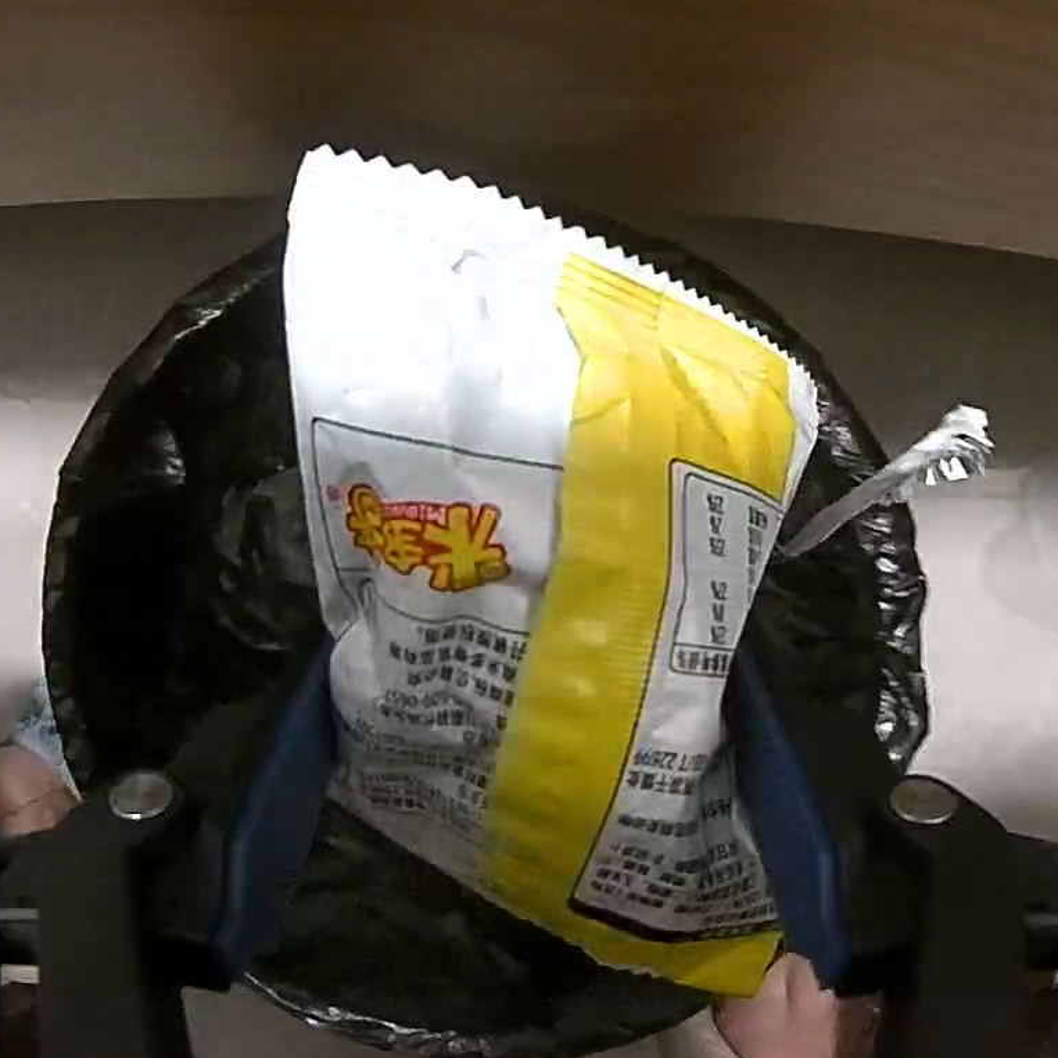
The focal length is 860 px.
Operator: How broad is the printed packet seen at (553, 463), in centimeters? Digits only.
Robot: 5.2
